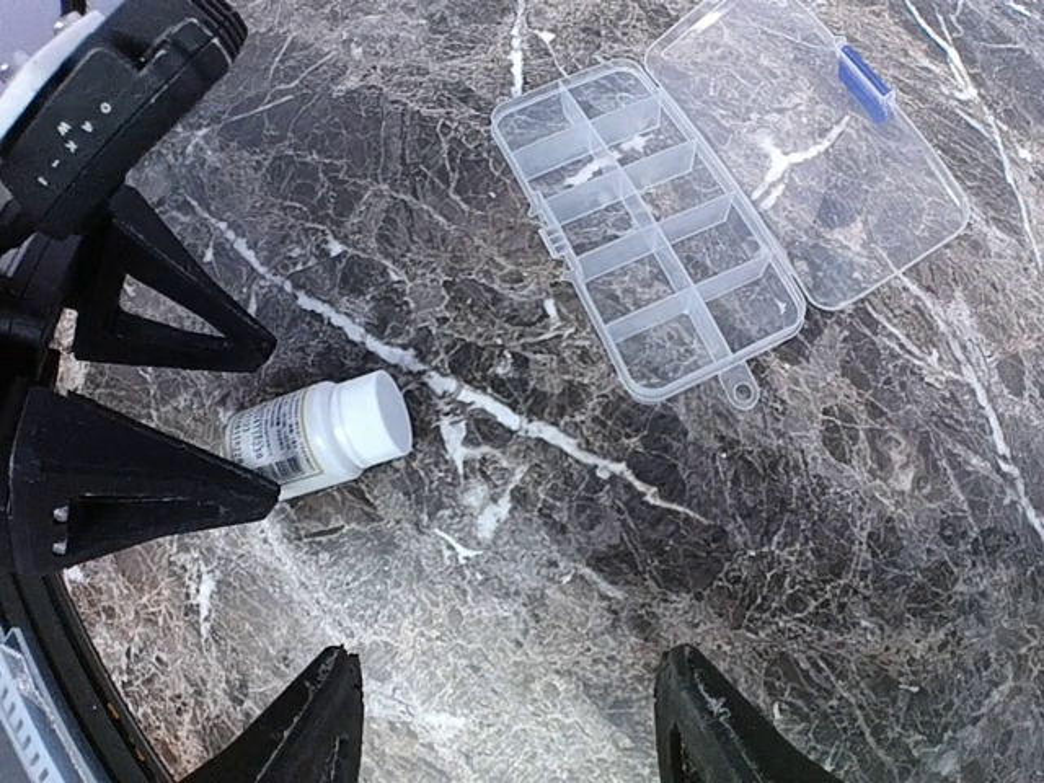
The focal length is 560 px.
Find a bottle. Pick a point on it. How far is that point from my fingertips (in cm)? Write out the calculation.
Where the fingertips would meet: pixel (508, 676), depth ≈ 9.4 cm
Bottle: pixel (318, 433), depth ≈ 16.3 cm
Ahead = object depth - fingertip depth = 16.3 - 9.4 = 6.9 cm
Right of the fingertips ≈ -5.7 cm
Down from the fingertips ≈ -4.0 cm
Distance = √(ahead² + right² + down²) = √(6.9² + (-5.7)² + (-4.0)²) = 9.8 cm
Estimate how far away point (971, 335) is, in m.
0.159
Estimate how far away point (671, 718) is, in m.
0.089
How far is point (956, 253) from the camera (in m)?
0.166
